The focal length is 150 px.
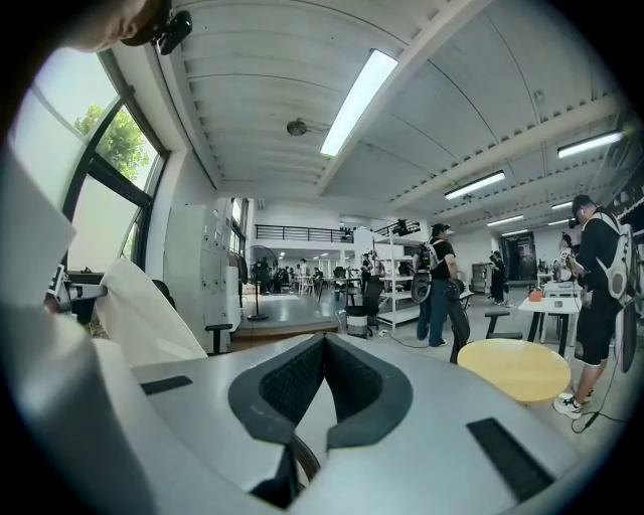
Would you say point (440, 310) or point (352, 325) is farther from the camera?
point (352, 325)

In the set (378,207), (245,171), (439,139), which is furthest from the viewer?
(378,207)

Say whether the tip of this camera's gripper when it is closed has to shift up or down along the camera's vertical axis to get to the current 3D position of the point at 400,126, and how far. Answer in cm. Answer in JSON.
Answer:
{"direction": "up", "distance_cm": 164.4}

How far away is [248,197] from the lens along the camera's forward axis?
2.51 metres

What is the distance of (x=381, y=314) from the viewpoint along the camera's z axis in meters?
3.23

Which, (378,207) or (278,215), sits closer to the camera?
(378,207)

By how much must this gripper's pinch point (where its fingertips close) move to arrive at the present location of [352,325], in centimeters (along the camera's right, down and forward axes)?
(43.7, 107.5, 222.3)

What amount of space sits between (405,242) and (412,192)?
112.3 cm

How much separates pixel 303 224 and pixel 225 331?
3.91 m

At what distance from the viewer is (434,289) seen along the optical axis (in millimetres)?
1846

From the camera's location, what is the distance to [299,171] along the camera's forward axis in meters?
2.40

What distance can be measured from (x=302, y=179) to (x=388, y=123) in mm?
1736

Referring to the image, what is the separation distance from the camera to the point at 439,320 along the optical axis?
68.33 inches

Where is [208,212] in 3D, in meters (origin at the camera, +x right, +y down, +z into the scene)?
(-1.228, -0.459, 1.313)

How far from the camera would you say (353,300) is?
9.864 feet

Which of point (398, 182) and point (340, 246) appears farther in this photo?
point (340, 246)

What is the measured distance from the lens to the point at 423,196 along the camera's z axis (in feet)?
8.99

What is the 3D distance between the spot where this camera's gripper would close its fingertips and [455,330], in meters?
1.41

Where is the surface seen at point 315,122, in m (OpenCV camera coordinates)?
(-0.128, -1.575, 1.421)

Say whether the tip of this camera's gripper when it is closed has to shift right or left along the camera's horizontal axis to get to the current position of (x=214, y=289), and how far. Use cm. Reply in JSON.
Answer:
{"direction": "left", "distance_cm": 127.8}

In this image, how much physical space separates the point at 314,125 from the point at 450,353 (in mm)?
3405

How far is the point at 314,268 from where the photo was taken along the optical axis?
16.626ft

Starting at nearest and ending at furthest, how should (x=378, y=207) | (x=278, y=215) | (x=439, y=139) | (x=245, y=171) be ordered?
(x=439, y=139)
(x=245, y=171)
(x=378, y=207)
(x=278, y=215)

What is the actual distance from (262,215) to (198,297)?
156.71 inches

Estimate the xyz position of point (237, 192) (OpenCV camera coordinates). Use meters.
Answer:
(-1.625, -1.179, 2.426)

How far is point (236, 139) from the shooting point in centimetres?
151.9

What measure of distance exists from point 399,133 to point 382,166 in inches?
28.63
